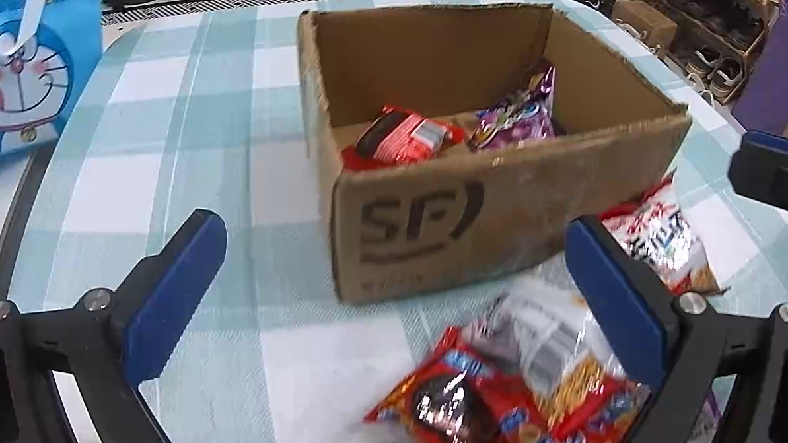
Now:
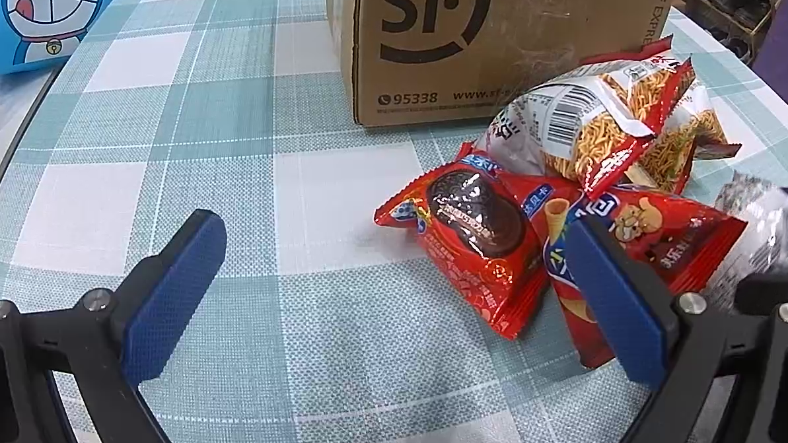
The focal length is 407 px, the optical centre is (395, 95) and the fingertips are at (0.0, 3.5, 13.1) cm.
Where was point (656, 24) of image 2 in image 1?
[660, 171]
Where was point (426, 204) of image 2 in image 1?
[410, 411]
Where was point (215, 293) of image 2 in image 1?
out of view
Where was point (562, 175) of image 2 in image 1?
[537, 409]
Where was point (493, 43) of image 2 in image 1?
[484, 230]
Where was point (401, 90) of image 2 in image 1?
[385, 278]
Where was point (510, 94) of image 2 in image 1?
[502, 266]
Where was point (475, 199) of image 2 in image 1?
[456, 402]
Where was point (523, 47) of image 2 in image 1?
[517, 228]
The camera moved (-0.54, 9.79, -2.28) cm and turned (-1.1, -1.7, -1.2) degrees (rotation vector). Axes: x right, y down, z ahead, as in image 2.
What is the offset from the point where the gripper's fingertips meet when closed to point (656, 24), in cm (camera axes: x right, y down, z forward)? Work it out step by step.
Same point in image 1: (660, 171)
Lens distortion: too large to triangulate
Estimated depth: about 23.9 cm
Right of the camera: about 18.3 cm
Down from the camera: about -4.9 cm
From the fingertips = (right, down, depth) - fingertips = (18.3, -4.9, 23.9) - (0.0, 3.5, 13.1) = (18.3, -8.4, 10.8) cm
Would the fingertips close on that exact spot? no
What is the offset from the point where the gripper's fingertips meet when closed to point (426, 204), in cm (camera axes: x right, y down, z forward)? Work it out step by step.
Same point in image 1: (410, 411)
Lens distortion: too large to triangulate
Estimated depth: about 17.0 cm
Right of the camera = (x - centre x) * depth / focal length = (426 - 395) * 17.0 / 407 = 1.3 cm
Down from the camera = (y - centre y) * depth / focal length = (204 - 95) * 17.0 / 407 = 4.6 cm
From the fingertips = (right, down, depth) - fingertips = (1.3, 4.6, 17.0) - (0.0, 3.5, 13.1) = (1.3, 1.1, 3.9) cm
Would the fingertips close on that exact spot? no
